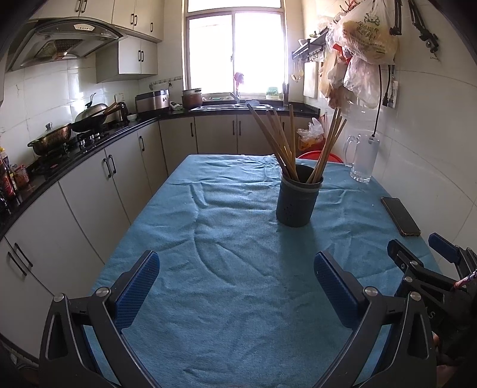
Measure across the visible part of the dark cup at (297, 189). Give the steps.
True size ≈ 12.6 cm
Endpoints: (286, 225), (306, 165)
Apparent size = √((306 − 286)² + (225 − 165)²) = 63 px
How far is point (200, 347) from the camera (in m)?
0.16
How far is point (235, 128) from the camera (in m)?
1.49
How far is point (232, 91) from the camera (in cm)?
186.1
